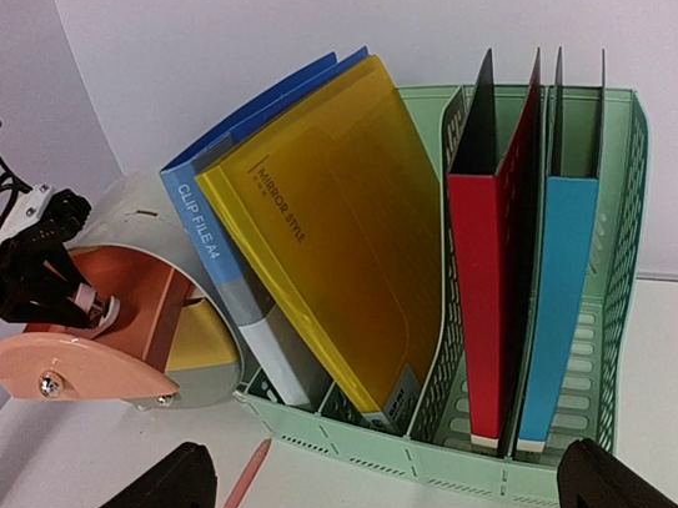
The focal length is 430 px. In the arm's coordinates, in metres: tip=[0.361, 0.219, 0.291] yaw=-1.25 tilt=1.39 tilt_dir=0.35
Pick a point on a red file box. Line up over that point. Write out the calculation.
Red file box: at (493, 277)
Going straight down, the gripper lands: below the picture
Error right in the picture: about 0.043 m
Error up in the picture: about 0.102 m
Picture right, in the arm's axes = (cos(yaw), sin(yaw)) = (cos(-1.25), sin(-1.25)) = (0.315, -0.949)
Picture up, in the arm's axes = (-sin(yaw), cos(yaw)) = (0.949, 0.315)
Move = error right * picture right + error up * picture up = 0.043 * (0.315, -0.949) + 0.102 * (0.949, 0.315) = (0.110, -0.009) m
New position = tip + move = (0.361, 0.219) + (0.110, -0.009) = (0.471, 0.210) m
Distance to move = sqrt(0.110^2 + (-0.009)^2) = 0.110 m
Lined up before the move (within 0.02 m)? 0.110 >= 0.02, so no
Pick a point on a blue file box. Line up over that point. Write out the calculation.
Blue file box: at (562, 288)
Going straight down, the gripper lands: below the picture
Error right in the picture: about 0.074 m
Error up in the picture: about 0.092 m
Picture right, in the arm's axes = (cos(yaw), sin(yaw)) = (cos(-1.25), sin(-1.25)) = (0.315, -0.949)
Picture up, in the arm's axes = (-sin(yaw), cos(yaw)) = (0.949, 0.315)
Move = error right * picture right + error up * picture up = 0.074 * (0.315, -0.949) + 0.092 * (0.949, 0.315) = (0.111, -0.041) m
New position = tip + move = (0.361, 0.219) + (0.111, -0.041) = (0.472, 0.178) m
Distance to move = sqrt(0.111^2 + (-0.041)^2) = 0.118 m
Lined up before the move (within 0.02 m)? 0.118 >= 0.02, so no
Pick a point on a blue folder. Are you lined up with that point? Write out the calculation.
Blue folder: at (206, 221)
Going straight down, the gripper lands: below the picture
Error right in the picture: about -0.109 m
Error up in the picture: about 0.161 m
Picture right, in the arm's axes = (cos(yaw), sin(yaw)) = (cos(-1.25), sin(-1.25)) = (0.315, -0.949)
Picture up, in the arm's axes = (-sin(yaw), cos(yaw)) = (0.949, 0.315)
Move = error right * picture right + error up * picture up = -0.109 * (0.315, -0.949) + 0.161 * (0.949, 0.315) = (0.118, 0.154) m
New position = tip + move = (0.361, 0.219) + (0.118, 0.154) = (0.479, 0.373) m
Distance to move = sqrt(0.118^2 + 0.154^2) = 0.194 m
Lined up (within 0.02 m)? 0.194 >= 0.02, so no
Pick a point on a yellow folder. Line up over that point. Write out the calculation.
Yellow folder: at (326, 227)
Going straight down, the gripper lands: below the picture
Error right in the picture: about -0.050 m
Error up in the picture: about 0.199 m
Picture right, in the arm's axes = (cos(yaw), sin(yaw)) = (cos(-1.25), sin(-1.25)) = (0.315, -0.949)
Picture up, in the arm's axes = (-sin(yaw), cos(yaw)) = (0.949, 0.315)
Move = error right * picture right + error up * picture up = -0.050 * (0.315, -0.949) + 0.199 * (0.949, 0.315) = (0.173, 0.110) m
New position = tip + move = (0.361, 0.219) + (0.173, 0.110) = (0.534, 0.329) m
Distance to move = sqrt(0.173^2 + 0.110^2) = 0.205 m
Lined up before the move (within 0.02 m)? 0.205 >= 0.02, so no
